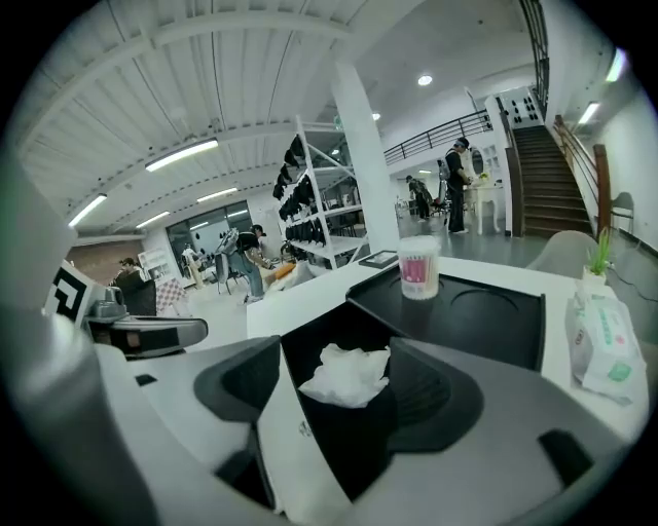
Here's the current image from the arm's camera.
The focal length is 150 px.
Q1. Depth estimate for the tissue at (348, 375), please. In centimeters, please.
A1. The depth is 14.1 centimeters.

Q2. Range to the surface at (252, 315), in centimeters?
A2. About 39.7 centimeters.

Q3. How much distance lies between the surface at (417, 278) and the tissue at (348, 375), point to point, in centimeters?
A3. Just about 14.0 centimeters.

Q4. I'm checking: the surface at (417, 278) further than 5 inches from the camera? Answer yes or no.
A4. yes

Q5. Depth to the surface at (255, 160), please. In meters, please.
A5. It's roughly 3.483 meters from the lens.

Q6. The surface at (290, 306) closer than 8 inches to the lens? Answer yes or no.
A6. no

